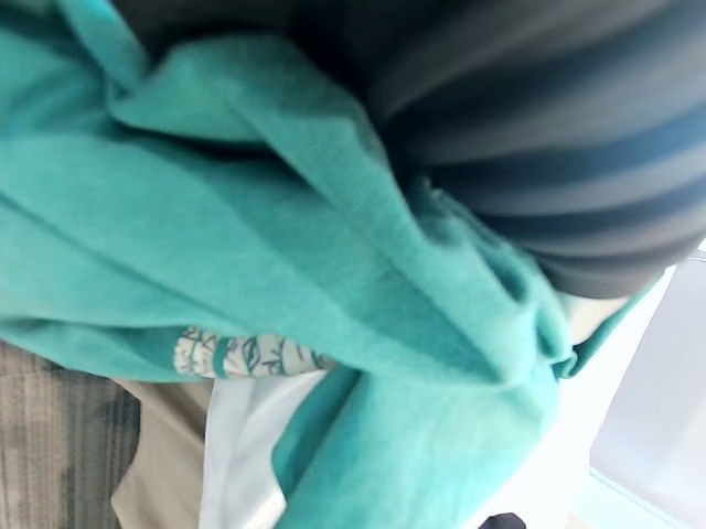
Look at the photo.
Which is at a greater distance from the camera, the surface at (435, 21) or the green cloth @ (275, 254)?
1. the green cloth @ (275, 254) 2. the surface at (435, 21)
1. the green cloth @ (275, 254)
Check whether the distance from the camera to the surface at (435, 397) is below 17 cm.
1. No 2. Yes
2. Yes
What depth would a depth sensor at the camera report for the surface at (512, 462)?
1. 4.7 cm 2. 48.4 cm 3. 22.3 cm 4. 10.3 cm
4. 10.3 cm
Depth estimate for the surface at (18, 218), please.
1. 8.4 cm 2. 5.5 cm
1. 8.4 cm
